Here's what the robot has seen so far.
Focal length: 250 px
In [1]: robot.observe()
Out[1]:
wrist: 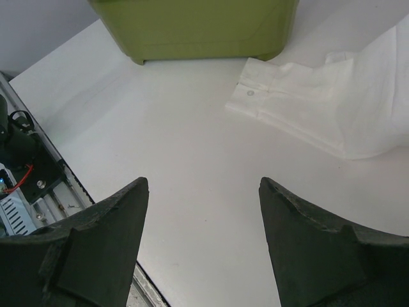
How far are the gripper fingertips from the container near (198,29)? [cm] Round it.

32

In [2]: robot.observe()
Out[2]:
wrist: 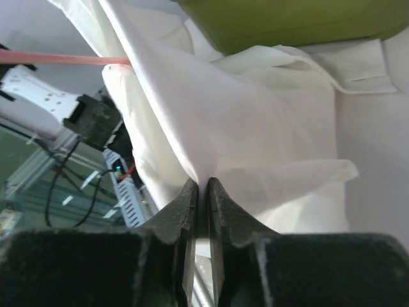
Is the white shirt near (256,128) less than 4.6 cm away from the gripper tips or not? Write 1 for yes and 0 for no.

0

